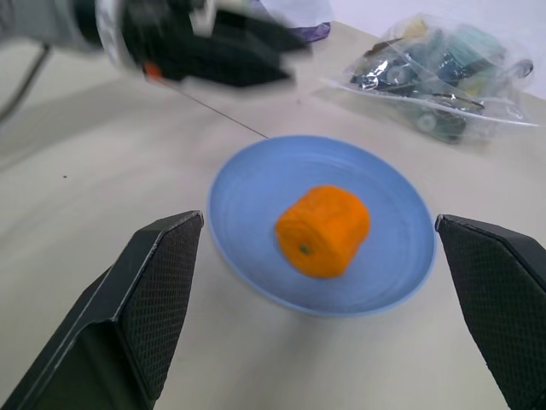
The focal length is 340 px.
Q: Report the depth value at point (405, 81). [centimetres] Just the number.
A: 43
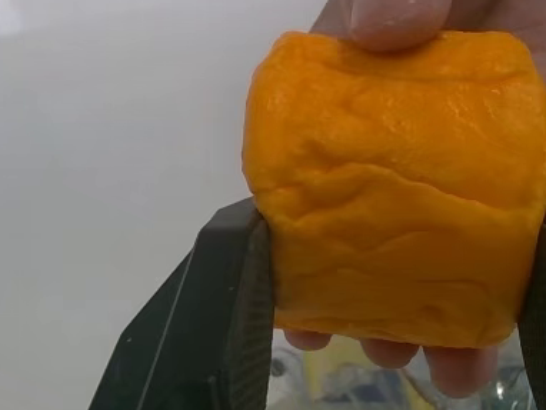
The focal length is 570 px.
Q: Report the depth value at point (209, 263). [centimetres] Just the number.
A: 8
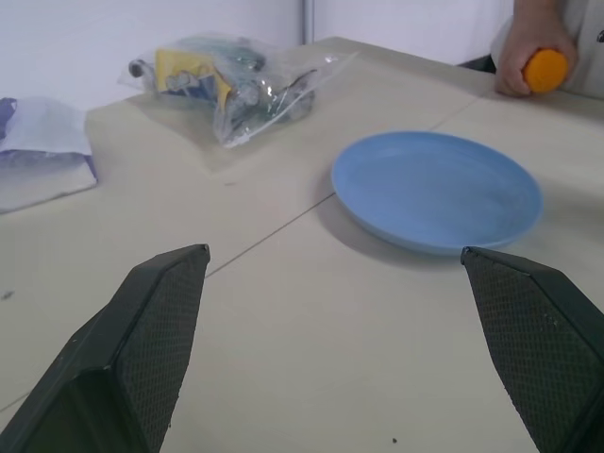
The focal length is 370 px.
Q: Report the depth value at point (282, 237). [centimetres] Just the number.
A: 32
